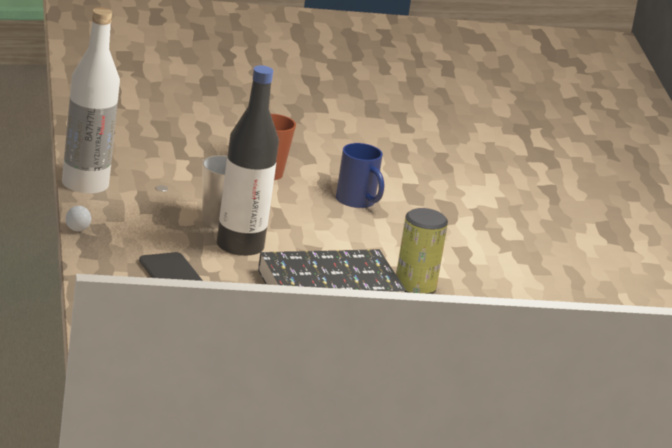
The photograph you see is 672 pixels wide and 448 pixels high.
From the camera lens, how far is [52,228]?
5.57 meters

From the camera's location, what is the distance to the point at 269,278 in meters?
3.89

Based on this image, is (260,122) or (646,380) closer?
(646,380)

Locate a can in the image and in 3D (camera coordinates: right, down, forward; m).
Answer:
(421, 250), at (0.131, 0.040, 3.899)

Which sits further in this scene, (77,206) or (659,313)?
(77,206)

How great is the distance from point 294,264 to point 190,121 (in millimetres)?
574

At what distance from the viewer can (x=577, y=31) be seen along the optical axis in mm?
5003

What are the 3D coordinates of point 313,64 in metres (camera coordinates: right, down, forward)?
(-0.042, -0.292, 4.684)

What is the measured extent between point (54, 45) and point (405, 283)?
1.00m

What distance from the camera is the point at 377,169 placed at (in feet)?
13.59

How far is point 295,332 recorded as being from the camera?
347.9 cm

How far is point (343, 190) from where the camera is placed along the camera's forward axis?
4177mm

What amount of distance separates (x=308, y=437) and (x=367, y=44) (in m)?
1.40

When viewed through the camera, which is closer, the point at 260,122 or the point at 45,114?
the point at 260,122

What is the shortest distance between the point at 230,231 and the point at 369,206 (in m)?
0.32

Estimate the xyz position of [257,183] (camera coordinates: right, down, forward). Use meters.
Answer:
(-0.120, -0.062, 3.924)

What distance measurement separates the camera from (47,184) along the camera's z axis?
576.0 centimetres

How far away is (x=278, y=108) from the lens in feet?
14.73

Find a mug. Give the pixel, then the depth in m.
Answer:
(360, 176), 4.154 m
